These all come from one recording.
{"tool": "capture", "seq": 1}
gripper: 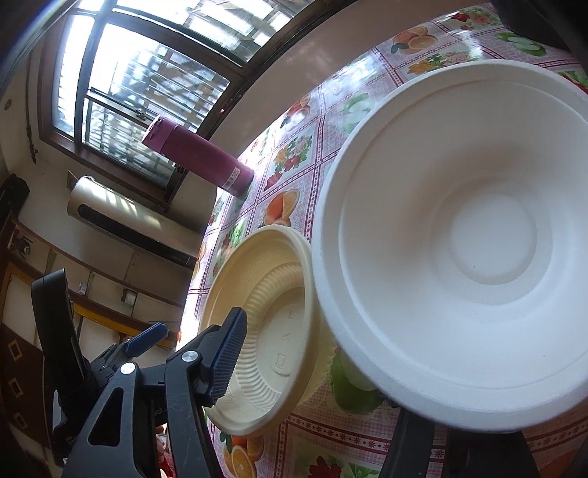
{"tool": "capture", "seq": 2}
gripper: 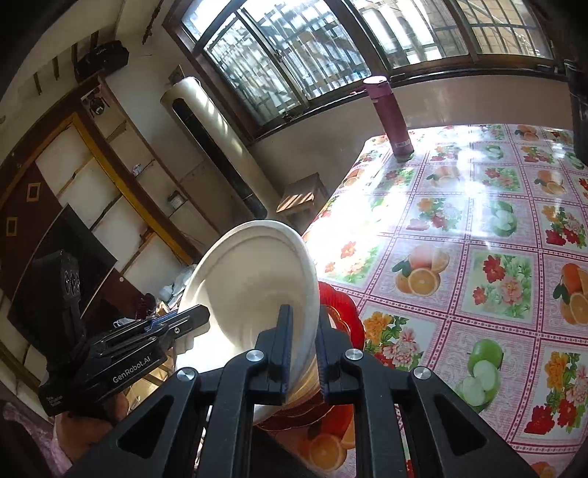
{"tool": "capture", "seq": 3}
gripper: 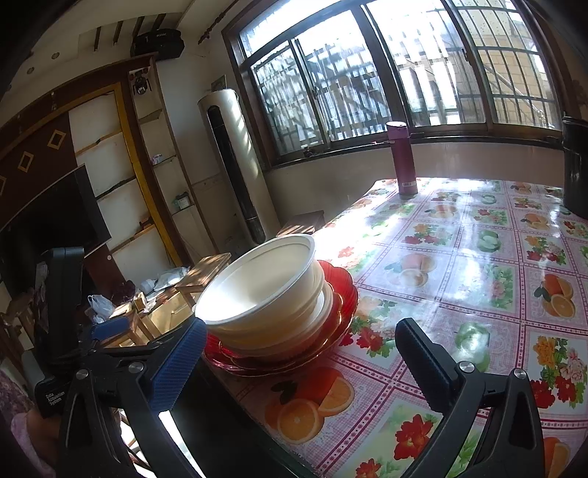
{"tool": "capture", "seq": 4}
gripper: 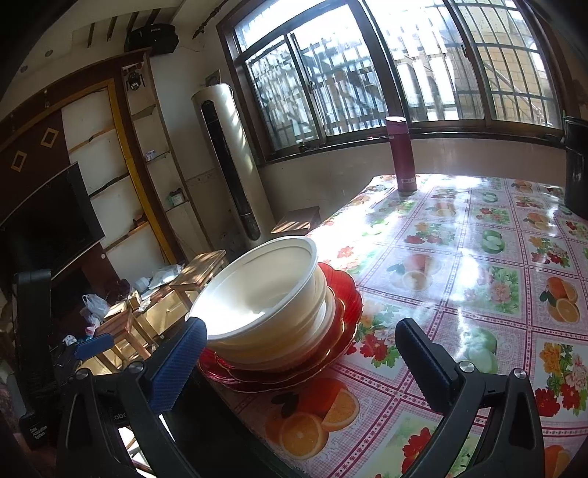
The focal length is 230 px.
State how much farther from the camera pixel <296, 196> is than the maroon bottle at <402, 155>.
1468 millimeters.

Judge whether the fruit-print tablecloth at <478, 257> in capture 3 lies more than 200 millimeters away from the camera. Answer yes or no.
Yes.

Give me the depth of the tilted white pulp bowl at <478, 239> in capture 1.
88 millimeters.

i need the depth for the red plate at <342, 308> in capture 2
271 millimeters.

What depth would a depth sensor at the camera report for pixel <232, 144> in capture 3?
1729 millimeters.

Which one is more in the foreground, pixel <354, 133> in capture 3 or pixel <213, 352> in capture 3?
Pixel <213, 352> in capture 3.

